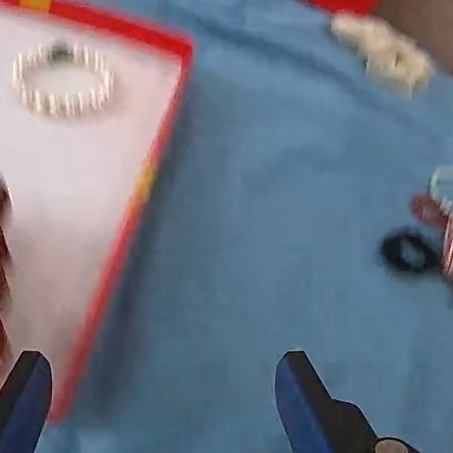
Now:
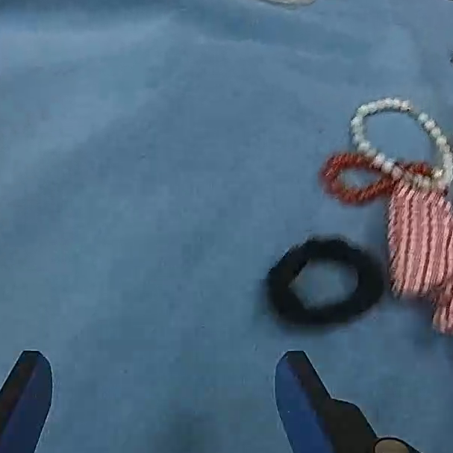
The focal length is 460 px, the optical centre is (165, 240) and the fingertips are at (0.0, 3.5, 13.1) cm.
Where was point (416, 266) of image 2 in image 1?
out of view
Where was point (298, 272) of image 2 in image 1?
[397, 243]
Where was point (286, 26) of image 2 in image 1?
[398, 112]
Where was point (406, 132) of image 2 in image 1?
out of view
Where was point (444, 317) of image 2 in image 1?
out of view
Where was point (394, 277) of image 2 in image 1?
[444, 265]
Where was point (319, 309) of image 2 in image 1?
[406, 264]
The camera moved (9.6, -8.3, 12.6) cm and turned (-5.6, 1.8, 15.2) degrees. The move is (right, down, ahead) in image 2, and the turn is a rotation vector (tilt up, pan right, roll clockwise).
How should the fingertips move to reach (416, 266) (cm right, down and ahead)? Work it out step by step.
Same point in image 1: out of view, so can't triangulate
Estimated depth ~ 17.6 cm
Right of the camera ~ 10.8 cm
Down from the camera ~ 1.1 cm
Offset = (right, down, depth) - fingertips = (10.8, 1.1, 17.6) - (0.0, 3.5, 13.1) = (10.8, -2.4, 4.5) cm
Would closing now pinch that exact spot? no
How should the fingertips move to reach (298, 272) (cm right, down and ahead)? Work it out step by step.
Same point in image 1: (397, 243)
Lens distortion: too large to triangulate
Estimated depth ~ 18.1 cm
Right of the camera ~ 5.4 cm
Down from the camera ~ 1.3 cm
Offset = (right, down, depth) - fingertips = (5.4, 1.3, 18.1) - (0.0, 3.5, 13.1) = (5.4, -2.2, 5.0) cm
Would closing now pinch that exact spot? no
